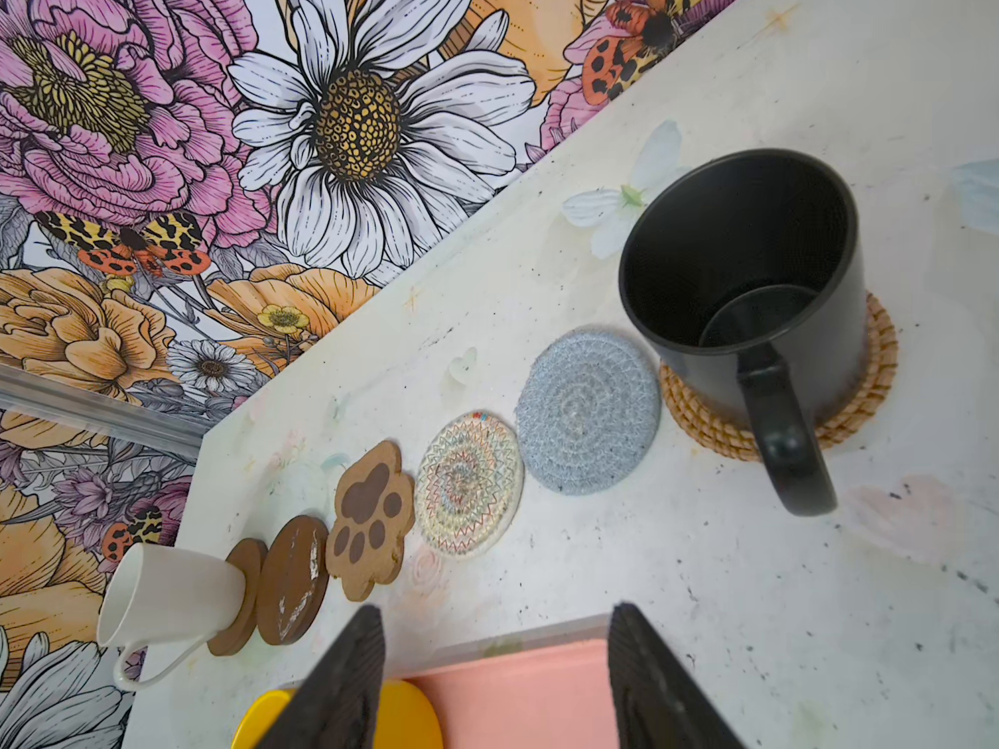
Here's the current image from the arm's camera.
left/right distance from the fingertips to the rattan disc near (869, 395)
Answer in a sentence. The left/right displacement of the rattan disc near (869, 395) relative to the tool tip is 17.3cm right.
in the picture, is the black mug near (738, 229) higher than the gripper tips Yep.
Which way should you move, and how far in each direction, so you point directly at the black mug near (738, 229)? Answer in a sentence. Relative to where the gripper currently aims, the black mug near (738, 229) lies 11.4cm right and 5.1cm up.
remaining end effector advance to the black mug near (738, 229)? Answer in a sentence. The remaining forward travel before the fingers are even with the black mug near (738, 229) is 14.6cm.
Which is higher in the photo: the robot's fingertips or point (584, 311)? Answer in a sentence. Point (584, 311) is higher in the photo.
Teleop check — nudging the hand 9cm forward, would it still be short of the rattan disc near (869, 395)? Yep
